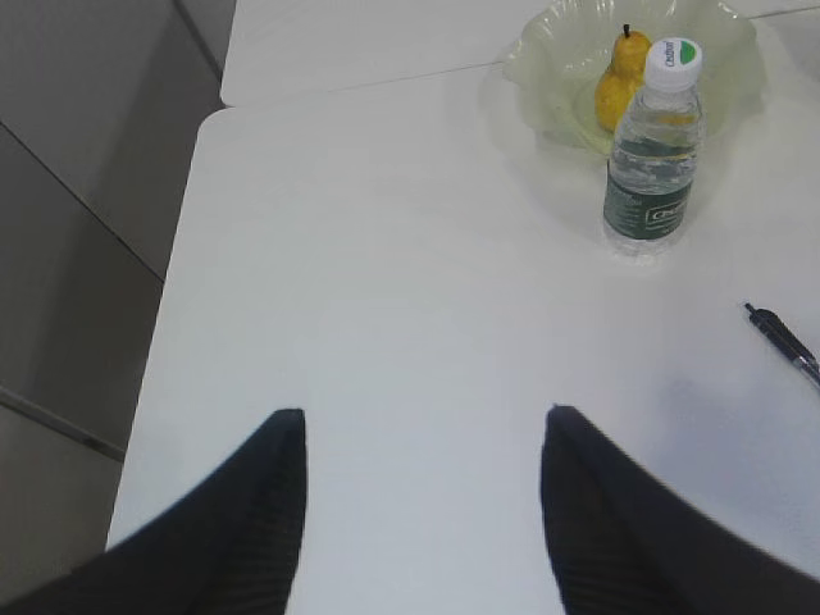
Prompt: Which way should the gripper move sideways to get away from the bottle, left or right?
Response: left

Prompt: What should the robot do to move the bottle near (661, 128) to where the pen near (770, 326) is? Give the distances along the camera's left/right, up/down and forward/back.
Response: 3.8 inches right, 5.1 inches down, 1.8 inches forward

